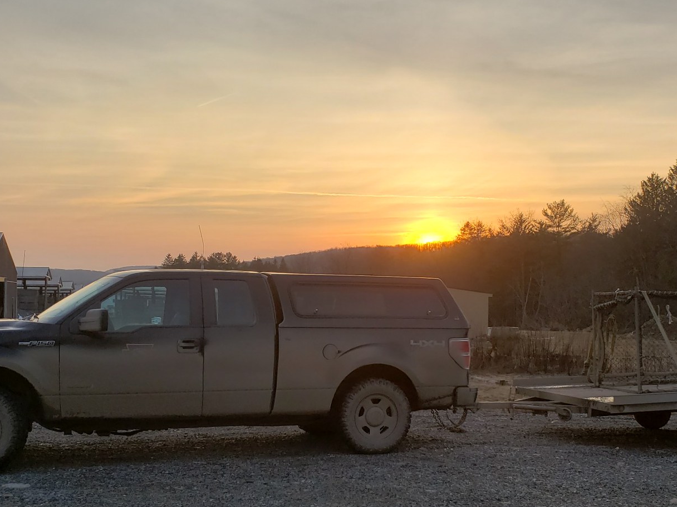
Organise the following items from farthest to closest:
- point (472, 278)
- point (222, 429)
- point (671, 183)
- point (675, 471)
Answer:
point (472, 278) → point (671, 183) → point (222, 429) → point (675, 471)

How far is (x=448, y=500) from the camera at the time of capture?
696 cm

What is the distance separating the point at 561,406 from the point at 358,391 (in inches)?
102

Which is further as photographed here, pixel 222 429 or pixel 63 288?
pixel 63 288

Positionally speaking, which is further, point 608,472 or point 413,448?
point 413,448

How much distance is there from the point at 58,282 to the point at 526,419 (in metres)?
58.7

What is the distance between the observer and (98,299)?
8634 mm

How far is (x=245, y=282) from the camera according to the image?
9.19 meters

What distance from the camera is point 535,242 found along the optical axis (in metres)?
67.2

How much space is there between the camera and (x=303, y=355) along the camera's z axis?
29.8 feet

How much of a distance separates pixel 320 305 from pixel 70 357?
270cm

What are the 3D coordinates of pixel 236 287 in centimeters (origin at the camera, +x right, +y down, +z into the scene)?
(-111, 38, 914)

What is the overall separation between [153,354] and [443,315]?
11.0 feet

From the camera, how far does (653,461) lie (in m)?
8.98

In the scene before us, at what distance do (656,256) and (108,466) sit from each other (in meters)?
48.7

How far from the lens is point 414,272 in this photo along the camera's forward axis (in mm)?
73851

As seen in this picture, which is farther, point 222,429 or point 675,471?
point 222,429

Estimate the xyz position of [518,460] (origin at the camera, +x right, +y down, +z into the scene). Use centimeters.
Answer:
(198, 228, 894)

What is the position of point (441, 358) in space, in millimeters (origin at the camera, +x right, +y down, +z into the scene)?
(1196, 1230, 9522)

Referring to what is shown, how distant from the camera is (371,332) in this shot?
9360 mm

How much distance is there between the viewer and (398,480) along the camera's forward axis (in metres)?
7.81

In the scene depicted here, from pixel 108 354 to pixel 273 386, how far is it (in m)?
1.74

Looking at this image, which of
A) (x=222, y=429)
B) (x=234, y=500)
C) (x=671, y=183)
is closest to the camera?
(x=234, y=500)
